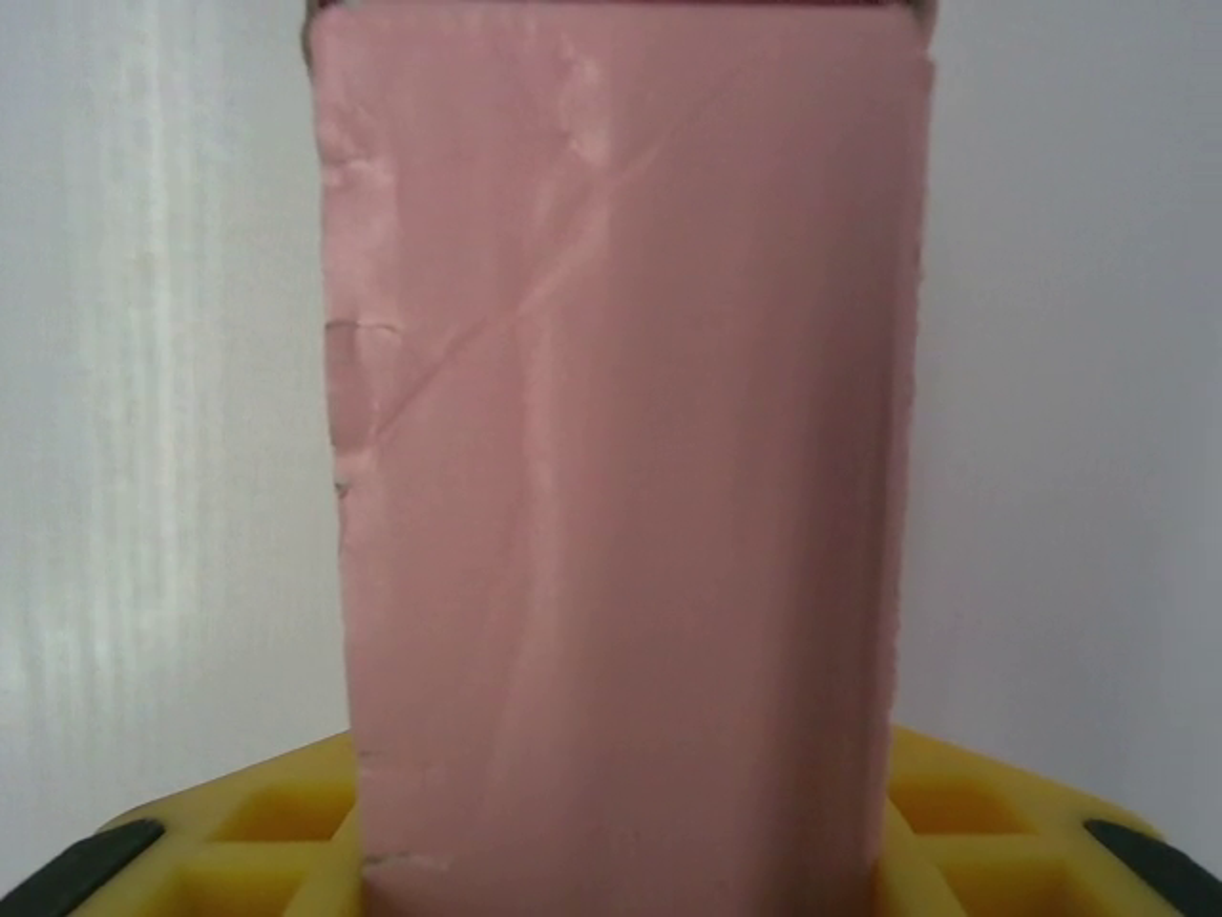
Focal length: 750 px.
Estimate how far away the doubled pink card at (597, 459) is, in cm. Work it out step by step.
True size ~ 4.1 cm
Edges: (337, 459), (904, 459)
Apparent size = 904 - 337 = 567 px
Depth = focal length * true size / apparent size = 750 * 4.1 / 567 = 5.4 cm
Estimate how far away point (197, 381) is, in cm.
14.0
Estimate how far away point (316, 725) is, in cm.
15.5
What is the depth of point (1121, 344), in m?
0.16
